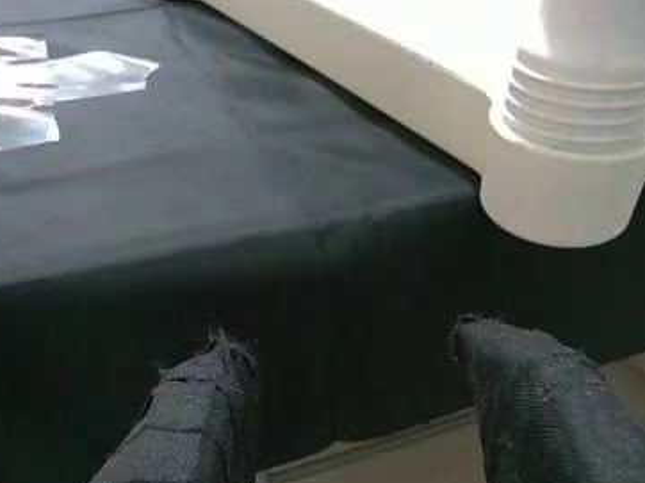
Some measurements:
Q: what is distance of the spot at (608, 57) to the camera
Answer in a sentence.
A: The spot at (608, 57) appears at a camera distance of 0.254 m.
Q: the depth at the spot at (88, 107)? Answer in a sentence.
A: The range from the camera to the spot at (88, 107) is 0.386 m.
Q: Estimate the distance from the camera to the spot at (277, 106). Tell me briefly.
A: The depth of the spot at (277, 106) is 0.396 m.
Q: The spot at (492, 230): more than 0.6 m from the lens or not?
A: no
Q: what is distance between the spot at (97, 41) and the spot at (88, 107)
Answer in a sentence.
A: Measured point to point, the spot at (97, 41) and the spot at (88, 107) are 0.103 m apart.
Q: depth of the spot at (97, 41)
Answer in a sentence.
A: From where the picture was taken, the spot at (97, 41) is about 0.469 m away.
